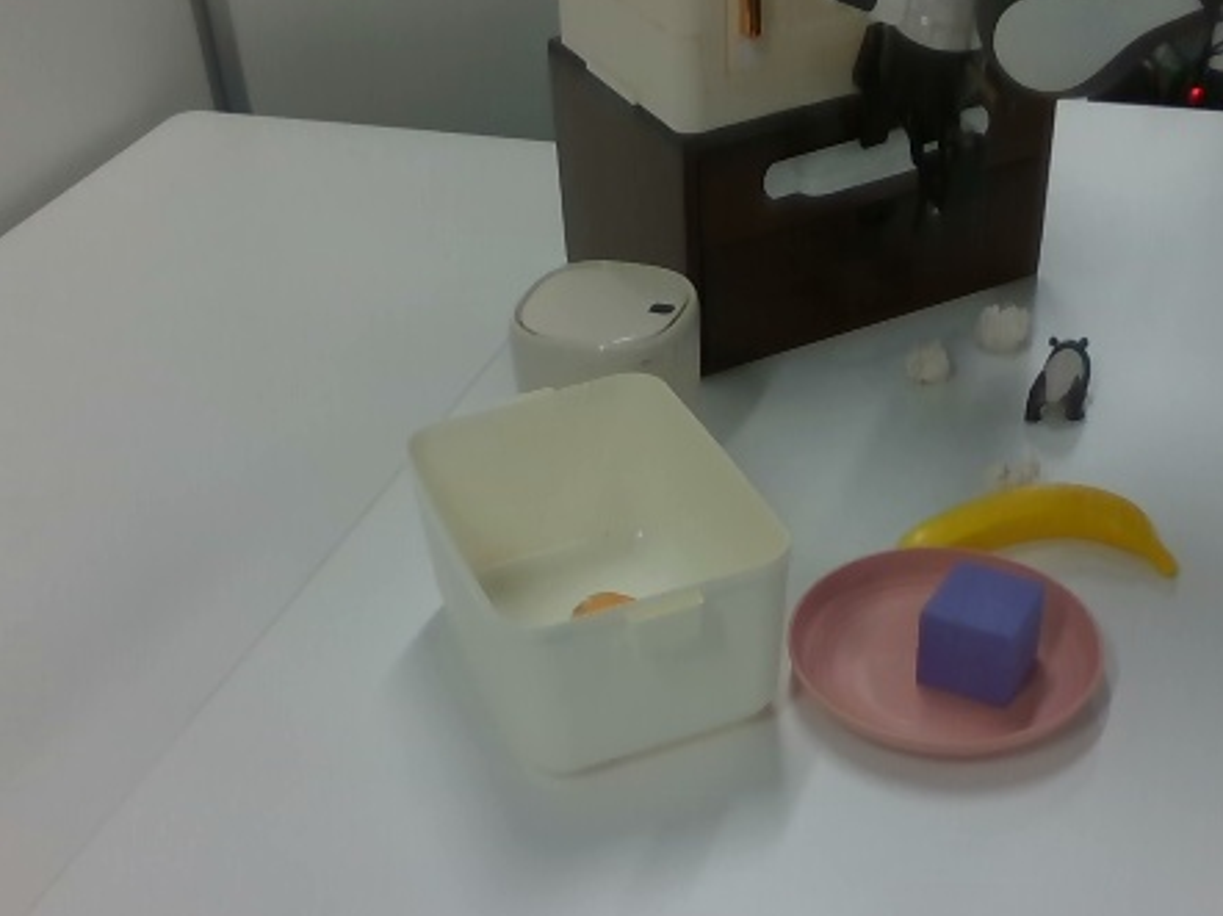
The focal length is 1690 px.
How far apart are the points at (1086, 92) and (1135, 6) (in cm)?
7.2
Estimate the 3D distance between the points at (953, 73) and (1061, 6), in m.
0.193
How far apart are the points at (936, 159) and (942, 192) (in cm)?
3.0
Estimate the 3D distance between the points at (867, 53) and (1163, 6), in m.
0.339
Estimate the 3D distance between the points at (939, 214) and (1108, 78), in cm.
26.5
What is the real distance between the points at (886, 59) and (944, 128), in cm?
6.6
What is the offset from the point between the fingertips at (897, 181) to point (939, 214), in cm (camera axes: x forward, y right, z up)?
-4.1, 2.5, -3.4
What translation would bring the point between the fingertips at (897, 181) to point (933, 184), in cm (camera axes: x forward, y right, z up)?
-6.9, 1.5, -1.7
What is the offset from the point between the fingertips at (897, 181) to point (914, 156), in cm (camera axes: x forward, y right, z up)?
-7.3, 0.0, 0.3
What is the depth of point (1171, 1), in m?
0.961
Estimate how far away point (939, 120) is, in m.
1.211
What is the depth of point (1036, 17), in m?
0.993
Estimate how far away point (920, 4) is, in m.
1.127
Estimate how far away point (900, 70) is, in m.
1.187
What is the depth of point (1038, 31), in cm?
99.7
